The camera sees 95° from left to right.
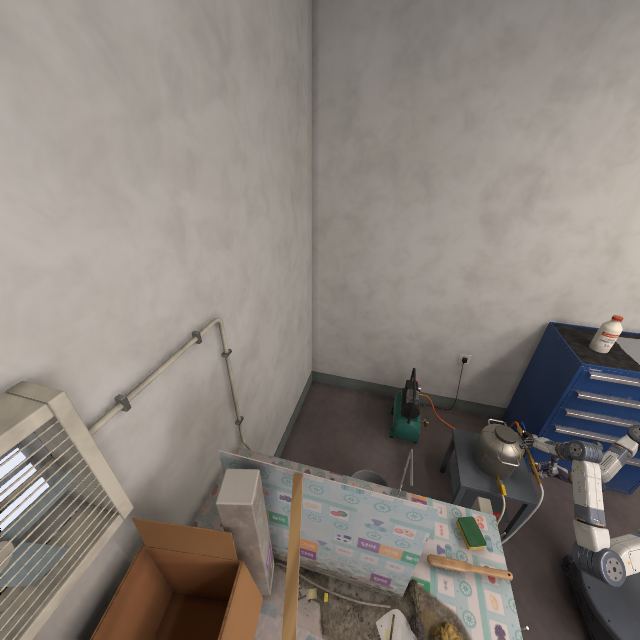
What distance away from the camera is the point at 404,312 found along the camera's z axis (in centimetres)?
223.7

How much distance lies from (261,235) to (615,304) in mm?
2195

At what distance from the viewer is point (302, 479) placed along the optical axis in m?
0.677

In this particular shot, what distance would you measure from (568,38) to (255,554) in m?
2.390

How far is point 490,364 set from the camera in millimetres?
2264

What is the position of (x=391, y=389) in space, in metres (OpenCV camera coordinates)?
(0.645, 0.627, 2.637)

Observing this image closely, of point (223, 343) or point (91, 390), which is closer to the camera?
point (91, 390)

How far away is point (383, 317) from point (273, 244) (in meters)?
1.156

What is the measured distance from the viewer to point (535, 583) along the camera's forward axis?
1.549 metres

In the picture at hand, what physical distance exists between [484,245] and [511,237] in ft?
0.489

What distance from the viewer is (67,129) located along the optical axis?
533 millimetres

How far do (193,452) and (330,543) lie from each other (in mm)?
568

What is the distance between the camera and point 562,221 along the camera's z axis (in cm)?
169.1

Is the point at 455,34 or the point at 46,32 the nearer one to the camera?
the point at 46,32

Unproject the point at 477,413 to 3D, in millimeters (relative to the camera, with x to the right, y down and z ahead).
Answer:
(1357, 806, 2519)

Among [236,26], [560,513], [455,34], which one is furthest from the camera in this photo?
[560,513]

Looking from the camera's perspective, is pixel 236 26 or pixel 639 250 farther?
pixel 639 250

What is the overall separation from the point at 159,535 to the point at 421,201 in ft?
6.502

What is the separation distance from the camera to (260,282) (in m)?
1.413

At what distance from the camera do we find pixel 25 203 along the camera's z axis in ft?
1.607

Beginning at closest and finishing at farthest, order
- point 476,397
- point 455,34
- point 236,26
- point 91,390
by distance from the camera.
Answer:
point 91,390, point 236,26, point 455,34, point 476,397

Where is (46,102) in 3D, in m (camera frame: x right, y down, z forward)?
(-0.465, -0.370, 0.497)

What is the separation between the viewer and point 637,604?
1.288 metres
